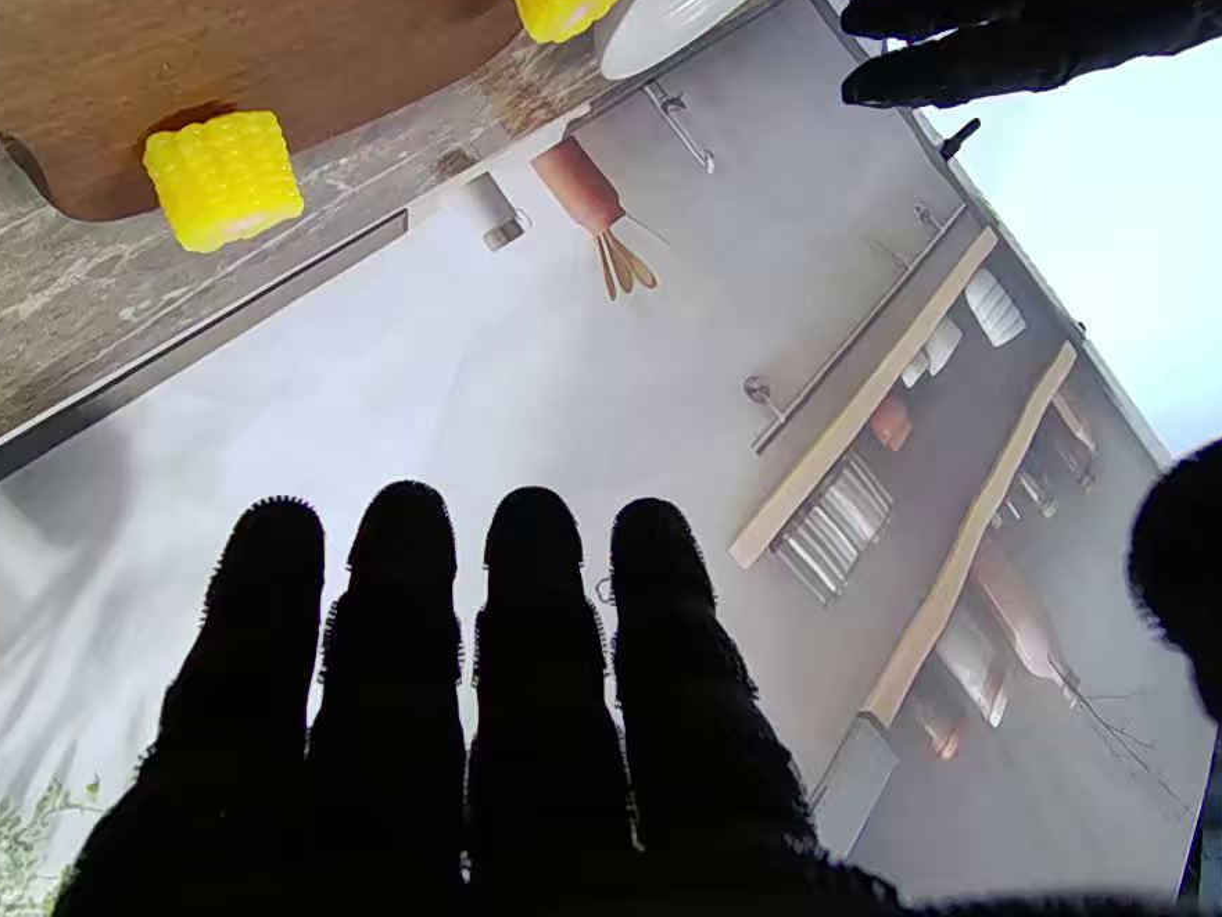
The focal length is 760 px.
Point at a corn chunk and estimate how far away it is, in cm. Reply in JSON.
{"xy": [214, 163], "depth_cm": 24.9}
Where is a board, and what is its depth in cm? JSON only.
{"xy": [78, 31], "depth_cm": 18.5}
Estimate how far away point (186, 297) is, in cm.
45.1
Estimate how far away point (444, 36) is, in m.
0.331
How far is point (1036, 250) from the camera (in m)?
1.137
